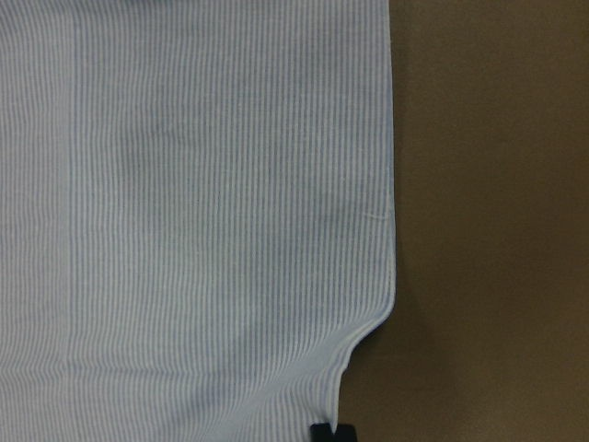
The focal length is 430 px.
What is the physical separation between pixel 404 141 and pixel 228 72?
86 millimetres

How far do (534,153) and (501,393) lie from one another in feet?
0.351

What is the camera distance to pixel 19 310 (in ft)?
0.701

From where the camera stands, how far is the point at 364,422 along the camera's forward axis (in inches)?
7.78

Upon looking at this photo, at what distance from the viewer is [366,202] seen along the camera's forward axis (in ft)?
0.624

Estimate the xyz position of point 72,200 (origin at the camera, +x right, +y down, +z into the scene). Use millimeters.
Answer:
(-109, -9, 207)

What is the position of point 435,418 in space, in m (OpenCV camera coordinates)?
(0.064, 0.091, 0.194)

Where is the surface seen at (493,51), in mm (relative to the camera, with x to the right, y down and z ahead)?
(86, -73, 184)

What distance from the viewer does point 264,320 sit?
0.198m

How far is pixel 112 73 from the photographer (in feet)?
0.666

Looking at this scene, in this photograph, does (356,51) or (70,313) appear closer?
(356,51)

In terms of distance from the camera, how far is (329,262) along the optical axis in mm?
193

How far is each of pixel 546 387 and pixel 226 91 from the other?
0.195 metres

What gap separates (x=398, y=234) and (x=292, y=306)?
0.191ft

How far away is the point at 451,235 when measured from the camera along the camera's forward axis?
0.620ft

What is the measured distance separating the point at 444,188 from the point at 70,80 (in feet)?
0.603

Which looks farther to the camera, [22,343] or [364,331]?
[22,343]

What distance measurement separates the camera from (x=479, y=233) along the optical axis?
0.615ft

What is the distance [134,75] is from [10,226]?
0.099 meters

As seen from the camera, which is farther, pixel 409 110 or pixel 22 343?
pixel 22 343

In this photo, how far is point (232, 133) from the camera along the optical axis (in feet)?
0.645
